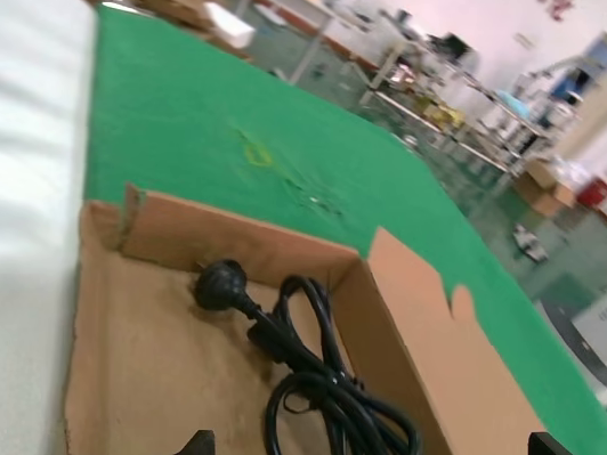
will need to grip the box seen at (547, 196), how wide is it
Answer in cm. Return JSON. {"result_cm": 38.3}
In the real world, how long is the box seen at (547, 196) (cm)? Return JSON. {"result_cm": 60.1}
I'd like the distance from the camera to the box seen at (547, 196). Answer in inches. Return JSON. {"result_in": 198.1}
